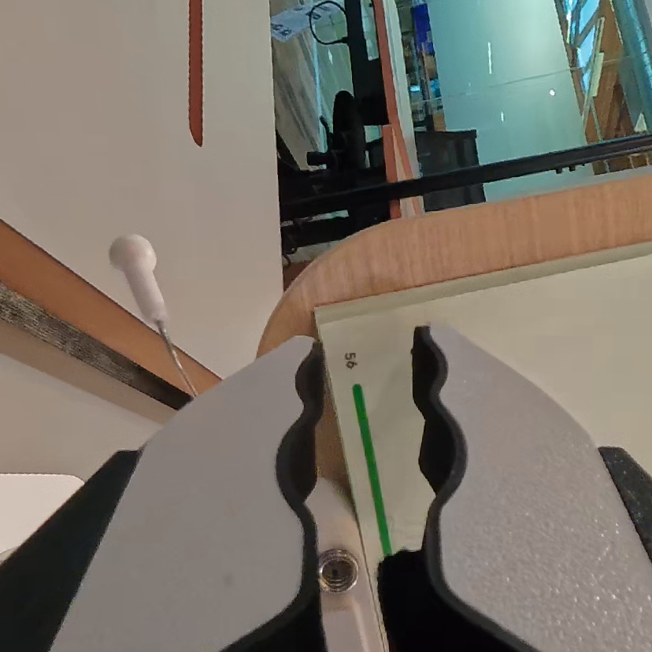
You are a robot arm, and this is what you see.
> How far would I have to move to get from the point at [13, 510] to the point at [474, 140] in a straight line? Give it in centimetres. Answer in JSON.
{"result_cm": 326.8}
> How far would I have to move to get from the point at [201, 598] to the point at [164, 472] in a straight line? Give it in centimetres. Answer in JSON.
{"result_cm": 2.4}
> How far would I have to move to get from the point at [1, 232] to the point at [124, 254] in a straight line? Give it in centimetres. Answer in JSON.
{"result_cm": 11.5}
> Depth reading at the point at [620, 208]? Give it in centimetres. Answer in JSON.
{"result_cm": 16.0}
> How far does the point at [164, 472] lie from the point of view of this shot? Give it in centimetres. Answer in JSON.
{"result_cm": 9.0}
> Quick one: the point at [474, 140] or the point at [13, 510], which is farther out from the camera? Answer in JSON.
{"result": "point at [474, 140]"}
> What is the distance between the camera and the point at [201, 598]? Give it in centimetres. Answer in JSON.
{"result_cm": 7.1}
> Which is closest to the camera between the point at [1, 232] and the point at [124, 254]? Answer in JSON.
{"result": "point at [124, 254]"}
